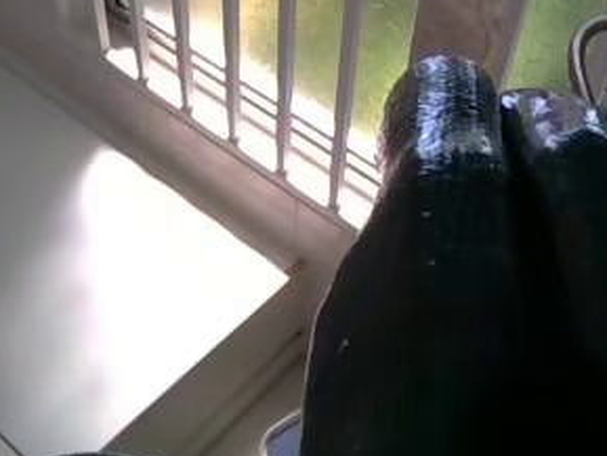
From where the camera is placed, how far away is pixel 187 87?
1326 mm

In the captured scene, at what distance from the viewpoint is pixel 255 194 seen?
4.424ft

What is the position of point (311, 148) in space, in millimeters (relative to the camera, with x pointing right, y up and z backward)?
(13, 119, -1226)

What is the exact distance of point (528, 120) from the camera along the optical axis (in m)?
0.08

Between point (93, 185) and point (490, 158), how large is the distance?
139.7cm

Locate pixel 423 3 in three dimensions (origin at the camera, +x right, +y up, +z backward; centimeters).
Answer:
(13.0, 24.7, -88.5)

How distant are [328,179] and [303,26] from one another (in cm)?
23.5

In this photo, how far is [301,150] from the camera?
1.25 m

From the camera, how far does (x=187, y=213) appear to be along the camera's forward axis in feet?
4.59

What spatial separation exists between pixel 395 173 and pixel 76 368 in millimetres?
1209

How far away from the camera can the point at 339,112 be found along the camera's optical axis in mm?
1107

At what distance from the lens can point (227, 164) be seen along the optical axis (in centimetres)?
134.8

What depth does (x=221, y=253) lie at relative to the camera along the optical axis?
1358 millimetres

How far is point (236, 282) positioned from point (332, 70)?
0.40 m

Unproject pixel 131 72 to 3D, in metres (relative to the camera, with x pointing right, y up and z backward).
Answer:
(-0.280, 0.258, -1.394)

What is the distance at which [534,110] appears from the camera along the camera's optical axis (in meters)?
0.08
